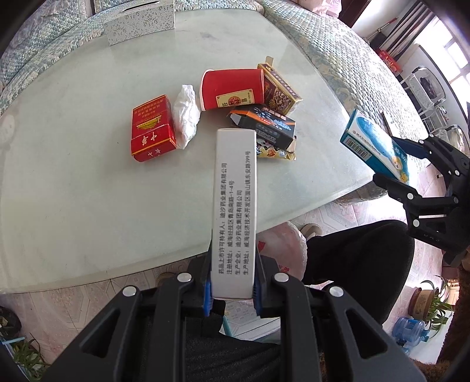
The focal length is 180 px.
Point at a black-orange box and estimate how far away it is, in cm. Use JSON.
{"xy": [264, 125], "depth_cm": 21.7}
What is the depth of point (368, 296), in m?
0.26
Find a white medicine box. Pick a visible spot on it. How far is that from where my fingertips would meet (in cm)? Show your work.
Where the fingertips would meet: pixel (232, 244), depth: about 13.1 cm
White medicine box: pixel (235, 202), depth: about 8.0 cm
Ahead = object depth - fingertip depth = 8.0 - 13.1 = -5.1 cm
Right of the fingertips: about 0.1 cm
Down from the fingertips: about -3.3 cm
Distance = sqrt(ahead^2 + right^2 + down^2) = sqrt((-5.1)^2 + 0.1^2 + (-3.3)^2) = 6.1 cm
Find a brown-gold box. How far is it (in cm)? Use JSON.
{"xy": [279, 89], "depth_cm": 21.9}
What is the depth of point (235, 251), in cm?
7.7
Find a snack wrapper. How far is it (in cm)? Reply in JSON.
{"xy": [273, 153], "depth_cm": 23.6}
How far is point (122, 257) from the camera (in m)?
0.20
